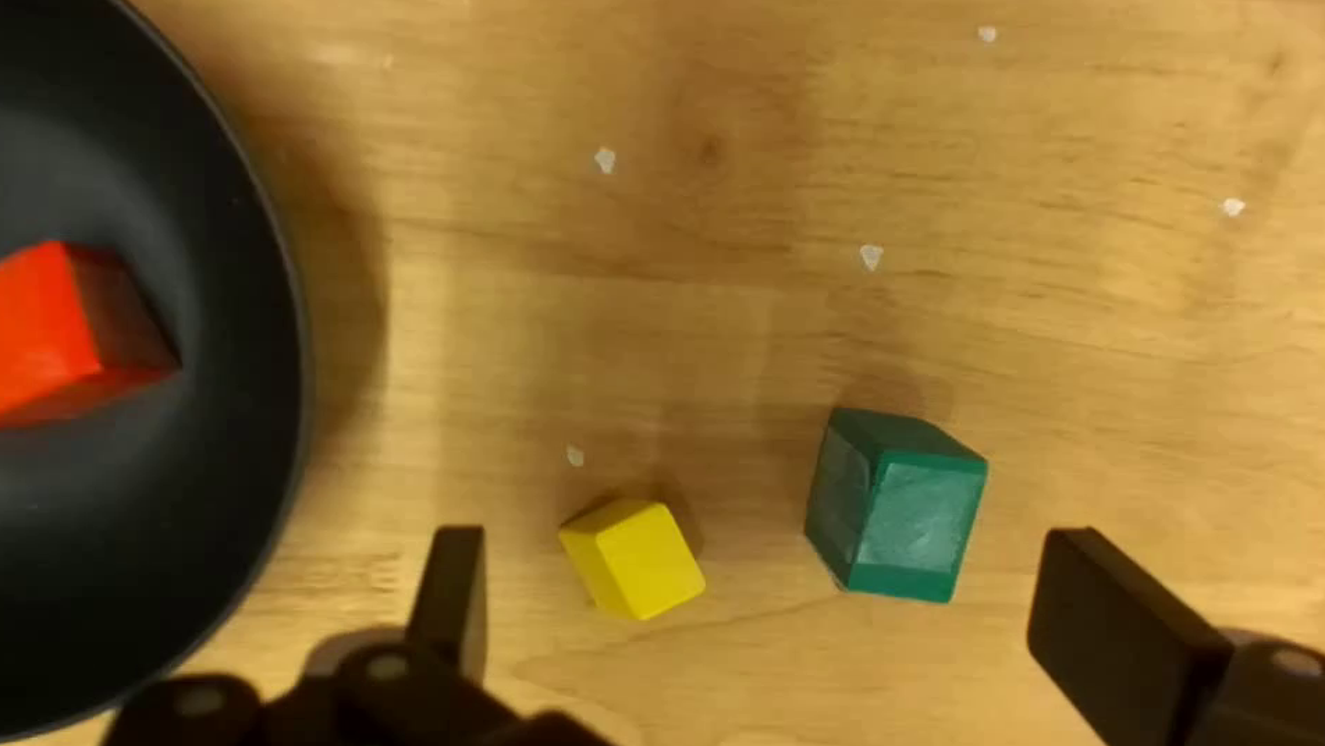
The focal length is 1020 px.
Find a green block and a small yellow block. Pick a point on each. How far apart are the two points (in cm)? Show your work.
Green block: pixel (905, 510), depth ≈ 24.0 cm
Small yellow block: pixel (635, 558), depth ≈ 26.3 cm
Gap across the image ≈ 6.4 cm
Depth gap = 26.3 − 24.0 = 2.3 cm
Distance = √(gap across the image² + depth gap²) = √(6.4² + 2.3²) = 6.8 cm
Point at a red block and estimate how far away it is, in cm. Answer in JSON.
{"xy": [21, 337], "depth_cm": 21.9}
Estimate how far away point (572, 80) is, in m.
0.245
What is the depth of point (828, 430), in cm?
27.2
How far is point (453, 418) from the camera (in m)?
0.269
